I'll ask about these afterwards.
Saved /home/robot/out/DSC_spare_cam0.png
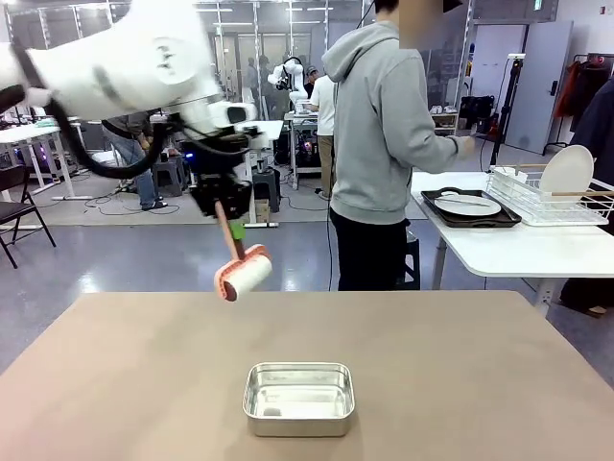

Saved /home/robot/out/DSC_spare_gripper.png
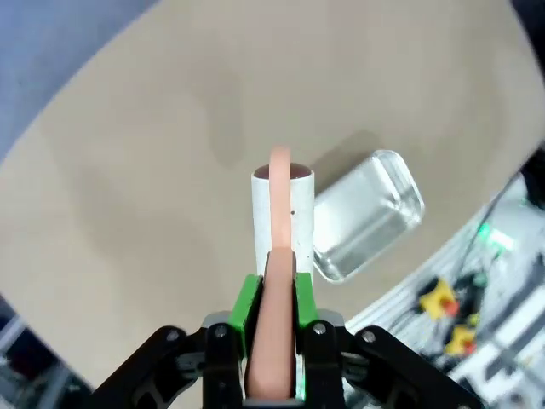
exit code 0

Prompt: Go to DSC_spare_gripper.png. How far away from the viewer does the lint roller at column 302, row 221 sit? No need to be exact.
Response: 20 cm

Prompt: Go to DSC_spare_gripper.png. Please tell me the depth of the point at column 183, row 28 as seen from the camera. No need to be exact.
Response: 37 cm

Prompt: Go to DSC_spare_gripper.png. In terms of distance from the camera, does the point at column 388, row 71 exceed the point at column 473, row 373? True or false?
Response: false

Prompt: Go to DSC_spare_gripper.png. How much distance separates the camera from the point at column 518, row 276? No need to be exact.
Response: 79 cm

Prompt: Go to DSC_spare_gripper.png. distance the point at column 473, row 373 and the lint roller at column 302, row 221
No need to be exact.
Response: 109 cm

